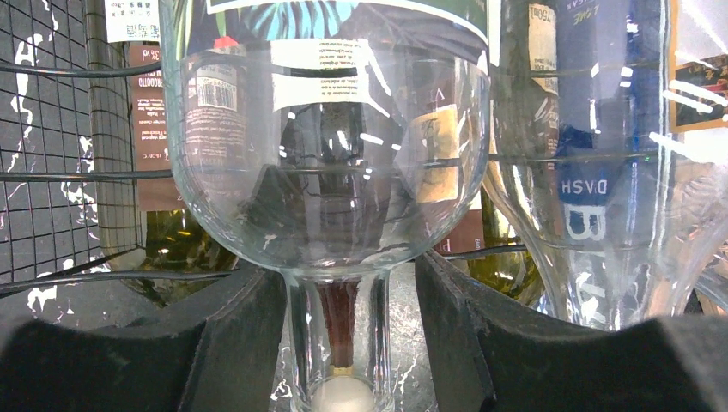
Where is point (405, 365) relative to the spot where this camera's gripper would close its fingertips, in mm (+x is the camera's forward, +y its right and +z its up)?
(131, 39, -100)

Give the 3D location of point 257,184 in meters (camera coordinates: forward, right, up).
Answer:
(0.083, -0.022, 0.006)

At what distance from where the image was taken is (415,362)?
0.922 feet

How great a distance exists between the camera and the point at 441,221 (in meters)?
0.096

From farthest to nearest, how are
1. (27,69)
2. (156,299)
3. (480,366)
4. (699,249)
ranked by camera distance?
(27,69), (156,299), (699,249), (480,366)

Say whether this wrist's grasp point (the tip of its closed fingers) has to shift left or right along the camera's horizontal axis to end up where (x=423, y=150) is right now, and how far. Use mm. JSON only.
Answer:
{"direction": "right", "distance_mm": 17}

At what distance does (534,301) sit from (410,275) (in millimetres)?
88

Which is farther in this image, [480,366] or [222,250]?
[222,250]

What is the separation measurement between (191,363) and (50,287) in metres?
0.262

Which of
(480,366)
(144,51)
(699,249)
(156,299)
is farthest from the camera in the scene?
(156,299)

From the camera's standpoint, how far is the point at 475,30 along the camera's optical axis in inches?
3.25

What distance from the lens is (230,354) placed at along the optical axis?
8.2 cm

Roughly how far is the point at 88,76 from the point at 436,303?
7.54 inches

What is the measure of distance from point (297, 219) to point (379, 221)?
1.9 cm

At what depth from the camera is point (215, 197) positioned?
9.0 centimetres

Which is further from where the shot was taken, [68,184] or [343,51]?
[68,184]

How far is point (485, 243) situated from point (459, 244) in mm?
14

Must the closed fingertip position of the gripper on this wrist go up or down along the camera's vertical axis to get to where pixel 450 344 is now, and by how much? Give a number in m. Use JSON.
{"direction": "down", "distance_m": 0.017}

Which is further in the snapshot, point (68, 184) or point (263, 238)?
point (68, 184)

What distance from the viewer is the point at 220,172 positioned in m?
0.086

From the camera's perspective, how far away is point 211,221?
3.72 inches

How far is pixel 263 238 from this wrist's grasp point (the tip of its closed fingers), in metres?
0.064

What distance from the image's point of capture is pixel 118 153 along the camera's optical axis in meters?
0.178

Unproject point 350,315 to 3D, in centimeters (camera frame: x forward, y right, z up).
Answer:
(10.6, -0.2, -3.0)

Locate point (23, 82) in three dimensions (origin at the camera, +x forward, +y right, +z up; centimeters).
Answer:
(24.1, -21.9, 8.3)

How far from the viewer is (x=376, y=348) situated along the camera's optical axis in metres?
0.111
